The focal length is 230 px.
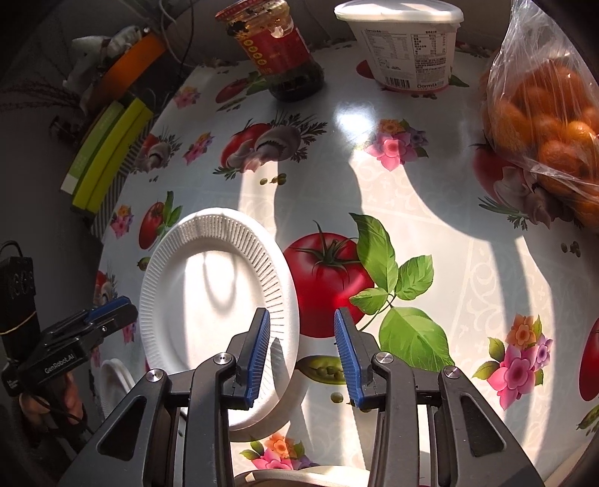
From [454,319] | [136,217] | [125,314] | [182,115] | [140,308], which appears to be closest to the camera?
[454,319]

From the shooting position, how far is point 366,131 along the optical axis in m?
0.166

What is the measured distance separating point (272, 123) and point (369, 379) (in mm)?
242

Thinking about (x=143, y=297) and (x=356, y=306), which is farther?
(x=143, y=297)

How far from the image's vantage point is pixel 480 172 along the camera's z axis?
0.387ft

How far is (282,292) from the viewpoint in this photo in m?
0.133

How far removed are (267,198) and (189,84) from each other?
0.364 m

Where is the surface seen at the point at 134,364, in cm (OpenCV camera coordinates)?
(-20.3, 13.6, 20.7)

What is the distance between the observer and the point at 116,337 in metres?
0.241

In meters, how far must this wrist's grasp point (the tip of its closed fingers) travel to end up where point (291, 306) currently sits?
0.008

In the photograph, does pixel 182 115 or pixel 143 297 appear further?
pixel 182 115

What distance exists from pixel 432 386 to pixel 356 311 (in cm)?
7.1

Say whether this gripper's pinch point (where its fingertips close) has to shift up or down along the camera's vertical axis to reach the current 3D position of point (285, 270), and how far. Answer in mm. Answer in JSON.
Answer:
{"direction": "up", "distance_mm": 27}

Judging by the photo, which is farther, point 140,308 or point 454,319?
point 140,308

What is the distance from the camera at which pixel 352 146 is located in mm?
167

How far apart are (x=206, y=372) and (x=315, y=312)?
0.275 feet

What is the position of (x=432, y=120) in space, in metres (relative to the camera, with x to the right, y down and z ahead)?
(0.112, -0.112, 0.144)

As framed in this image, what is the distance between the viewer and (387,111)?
164mm

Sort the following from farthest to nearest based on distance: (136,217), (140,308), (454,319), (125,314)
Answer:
(136,217)
(140,308)
(125,314)
(454,319)

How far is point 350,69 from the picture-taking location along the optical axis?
204 mm

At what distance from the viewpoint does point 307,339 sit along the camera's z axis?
13.7 cm

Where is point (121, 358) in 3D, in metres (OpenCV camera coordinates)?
(-0.246, 0.144, 0.224)

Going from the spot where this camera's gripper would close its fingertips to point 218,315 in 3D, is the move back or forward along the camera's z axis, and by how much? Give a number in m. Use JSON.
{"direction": "forward", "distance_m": 0.035}

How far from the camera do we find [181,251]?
18.9 centimetres

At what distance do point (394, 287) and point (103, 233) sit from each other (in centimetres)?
56.3

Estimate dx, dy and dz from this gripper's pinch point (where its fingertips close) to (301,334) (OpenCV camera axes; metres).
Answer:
(0.000, 0.014, 0.011)

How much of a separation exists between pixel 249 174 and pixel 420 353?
198 millimetres
